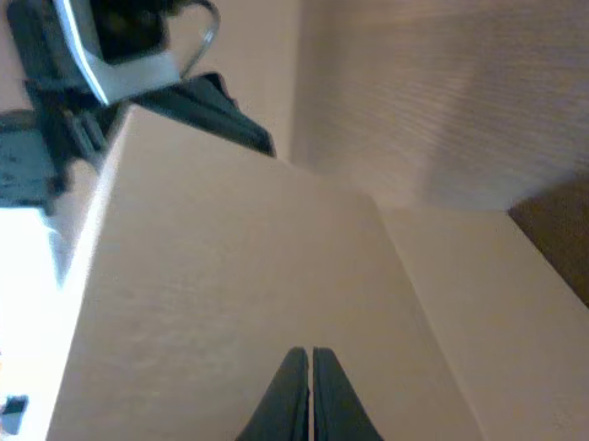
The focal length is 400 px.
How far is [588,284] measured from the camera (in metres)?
0.197

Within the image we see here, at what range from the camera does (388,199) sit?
411mm

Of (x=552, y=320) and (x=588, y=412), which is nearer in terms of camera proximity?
(x=588, y=412)

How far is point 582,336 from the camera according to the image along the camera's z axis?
0.573ft

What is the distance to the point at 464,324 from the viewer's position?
15.6 cm

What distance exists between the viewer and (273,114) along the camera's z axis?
0.861m

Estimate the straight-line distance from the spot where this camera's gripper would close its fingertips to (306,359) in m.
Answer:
0.011

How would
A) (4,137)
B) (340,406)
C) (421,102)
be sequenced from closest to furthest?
(340,406) < (4,137) < (421,102)

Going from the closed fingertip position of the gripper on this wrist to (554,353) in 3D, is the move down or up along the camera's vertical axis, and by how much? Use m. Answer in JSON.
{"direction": "down", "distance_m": 0.021}

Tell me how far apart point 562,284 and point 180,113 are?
223mm

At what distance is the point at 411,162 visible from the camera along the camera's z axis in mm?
363

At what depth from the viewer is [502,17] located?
0.249 m

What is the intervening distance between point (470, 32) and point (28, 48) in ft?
0.999

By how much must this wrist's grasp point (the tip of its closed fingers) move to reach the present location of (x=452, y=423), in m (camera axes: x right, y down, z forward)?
(0.045, 0.029, 0.026)

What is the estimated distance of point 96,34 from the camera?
218 millimetres

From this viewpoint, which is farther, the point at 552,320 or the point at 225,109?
the point at 225,109

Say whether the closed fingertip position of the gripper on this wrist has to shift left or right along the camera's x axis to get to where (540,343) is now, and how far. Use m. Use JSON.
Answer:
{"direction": "right", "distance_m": 0.100}

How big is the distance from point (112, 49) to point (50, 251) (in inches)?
6.98

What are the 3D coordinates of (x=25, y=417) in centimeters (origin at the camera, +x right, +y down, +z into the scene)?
(-22.8, 16.7, 34.7)

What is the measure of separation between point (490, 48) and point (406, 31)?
0.123 m

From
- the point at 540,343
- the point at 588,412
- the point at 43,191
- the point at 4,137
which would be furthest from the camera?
the point at 43,191

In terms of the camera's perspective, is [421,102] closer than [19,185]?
No

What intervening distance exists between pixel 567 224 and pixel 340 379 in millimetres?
195

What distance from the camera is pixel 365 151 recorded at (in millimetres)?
464

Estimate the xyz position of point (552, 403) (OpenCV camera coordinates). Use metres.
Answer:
(0.095, 0.067, 0.140)

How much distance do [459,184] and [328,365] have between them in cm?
25.3

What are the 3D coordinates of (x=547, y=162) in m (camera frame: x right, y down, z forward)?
(0.145, -0.033, 0.220)
